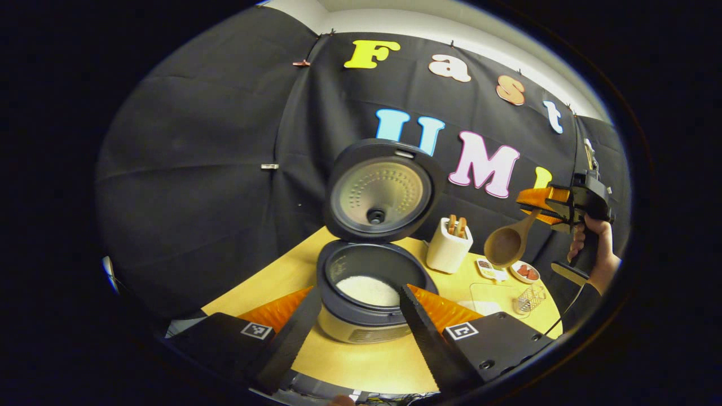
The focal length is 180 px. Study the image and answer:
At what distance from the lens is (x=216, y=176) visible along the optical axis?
566 millimetres

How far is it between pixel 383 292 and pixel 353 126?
2.774 feet

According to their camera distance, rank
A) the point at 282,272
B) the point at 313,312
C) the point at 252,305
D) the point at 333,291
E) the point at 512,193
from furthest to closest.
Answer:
1. the point at 512,193
2. the point at 282,272
3. the point at 252,305
4. the point at 333,291
5. the point at 313,312

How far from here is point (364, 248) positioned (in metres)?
0.409

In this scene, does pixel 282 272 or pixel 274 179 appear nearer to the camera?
pixel 282 272

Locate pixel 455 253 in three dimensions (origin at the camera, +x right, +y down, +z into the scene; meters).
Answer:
(0.324, 0.188, 0.542)

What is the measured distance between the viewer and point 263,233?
92.7 centimetres

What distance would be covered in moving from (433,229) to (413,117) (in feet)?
2.111

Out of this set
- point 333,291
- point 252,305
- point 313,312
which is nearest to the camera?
point 313,312

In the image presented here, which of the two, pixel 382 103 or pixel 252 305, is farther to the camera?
pixel 382 103

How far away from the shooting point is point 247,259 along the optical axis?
0.831 m

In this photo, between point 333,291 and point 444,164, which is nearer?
point 333,291

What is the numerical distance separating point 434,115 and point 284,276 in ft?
3.155

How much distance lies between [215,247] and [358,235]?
718mm

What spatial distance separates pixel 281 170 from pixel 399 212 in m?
0.774

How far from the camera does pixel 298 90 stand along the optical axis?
79.4cm

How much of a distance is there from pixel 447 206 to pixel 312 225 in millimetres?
751

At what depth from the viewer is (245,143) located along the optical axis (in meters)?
0.661

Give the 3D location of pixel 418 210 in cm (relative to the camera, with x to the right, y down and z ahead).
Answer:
(12.8, 1.3, 39.3)

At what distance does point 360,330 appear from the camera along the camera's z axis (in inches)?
8.12

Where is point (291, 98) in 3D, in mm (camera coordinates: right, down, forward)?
(-399, -690, 801)

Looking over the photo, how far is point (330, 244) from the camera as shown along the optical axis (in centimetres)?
39.2

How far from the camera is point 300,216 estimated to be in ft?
3.308
